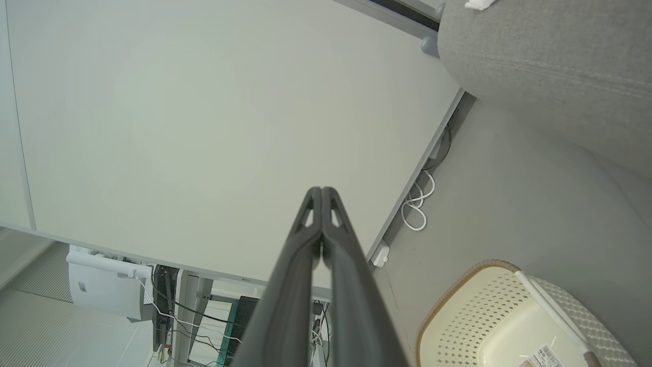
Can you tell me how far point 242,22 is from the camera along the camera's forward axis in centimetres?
59.3

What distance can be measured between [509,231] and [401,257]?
0.417 m

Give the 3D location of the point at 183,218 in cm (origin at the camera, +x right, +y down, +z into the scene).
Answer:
(-47.6, 12.7, 84.6)

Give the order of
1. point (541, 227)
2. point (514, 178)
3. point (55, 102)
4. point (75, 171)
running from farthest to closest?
point (75, 171), point (55, 102), point (514, 178), point (541, 227)

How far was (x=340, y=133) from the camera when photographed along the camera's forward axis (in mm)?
743

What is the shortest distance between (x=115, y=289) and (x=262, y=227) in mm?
838

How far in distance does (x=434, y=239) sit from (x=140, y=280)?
4.041 feet

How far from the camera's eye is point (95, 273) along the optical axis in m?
1.062

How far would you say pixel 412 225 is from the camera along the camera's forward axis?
0.894 metres

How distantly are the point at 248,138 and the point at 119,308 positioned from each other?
1.151 meters

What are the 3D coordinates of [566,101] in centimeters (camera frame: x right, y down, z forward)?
(19.9, -6.6, 19.5)

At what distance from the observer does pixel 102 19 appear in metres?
0.564

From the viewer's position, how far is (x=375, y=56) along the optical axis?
652mm

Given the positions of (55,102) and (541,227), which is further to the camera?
(55,102)

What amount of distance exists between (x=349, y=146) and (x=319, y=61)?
0.250 m

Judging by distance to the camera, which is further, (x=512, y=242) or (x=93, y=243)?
(x=93, y=243)

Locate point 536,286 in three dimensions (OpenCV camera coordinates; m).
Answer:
(0.280, 0.137, 0.316)

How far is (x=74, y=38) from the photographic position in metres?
0.576

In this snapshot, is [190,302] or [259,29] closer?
[259,29]

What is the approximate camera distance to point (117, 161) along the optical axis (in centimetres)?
73.3

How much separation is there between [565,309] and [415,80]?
0.590 meters

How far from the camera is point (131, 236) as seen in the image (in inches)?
34.05

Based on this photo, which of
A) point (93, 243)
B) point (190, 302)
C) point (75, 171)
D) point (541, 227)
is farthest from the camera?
point (190, 302)
